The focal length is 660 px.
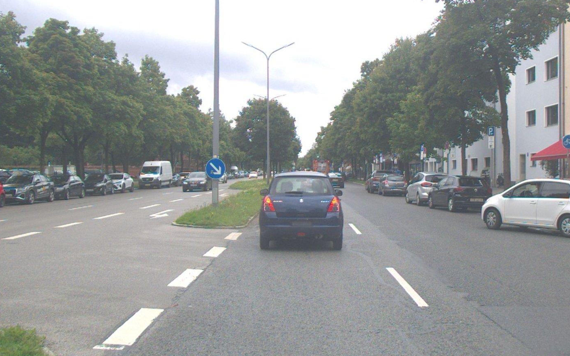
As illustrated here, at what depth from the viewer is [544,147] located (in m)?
43.4

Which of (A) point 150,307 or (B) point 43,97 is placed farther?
(B) point 43,97

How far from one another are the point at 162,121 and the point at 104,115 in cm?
1717

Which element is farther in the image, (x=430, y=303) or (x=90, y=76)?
(x=90, y=76)

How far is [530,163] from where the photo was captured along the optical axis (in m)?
45.9

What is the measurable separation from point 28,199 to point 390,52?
30530 mm

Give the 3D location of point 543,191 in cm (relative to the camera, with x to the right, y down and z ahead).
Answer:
(698, 35, 1748)

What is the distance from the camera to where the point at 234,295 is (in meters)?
8.28

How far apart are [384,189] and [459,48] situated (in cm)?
1938

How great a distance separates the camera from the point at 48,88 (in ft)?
120

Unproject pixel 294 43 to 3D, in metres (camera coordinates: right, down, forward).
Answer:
(0.71, -9.57, 49.18)

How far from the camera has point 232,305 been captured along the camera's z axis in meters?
7.76

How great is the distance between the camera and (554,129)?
1641 inches

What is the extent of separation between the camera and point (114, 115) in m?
49.6

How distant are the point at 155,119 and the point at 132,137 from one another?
51.3 feet

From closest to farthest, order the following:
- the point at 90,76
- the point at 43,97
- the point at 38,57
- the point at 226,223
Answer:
1. the point at 226,223
2. the point at 43,97
3. the point at 38,57
4. the point at 90,76

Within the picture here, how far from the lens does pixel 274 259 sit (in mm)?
11931

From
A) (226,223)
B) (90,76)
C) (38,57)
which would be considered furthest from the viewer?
(90,76)

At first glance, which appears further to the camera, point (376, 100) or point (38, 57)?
point (376, 100)

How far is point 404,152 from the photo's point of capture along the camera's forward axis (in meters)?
46.8

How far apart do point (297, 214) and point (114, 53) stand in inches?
1651

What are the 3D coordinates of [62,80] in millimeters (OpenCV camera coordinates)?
(-13965, -5875, 42266)

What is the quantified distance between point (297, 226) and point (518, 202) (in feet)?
26.8
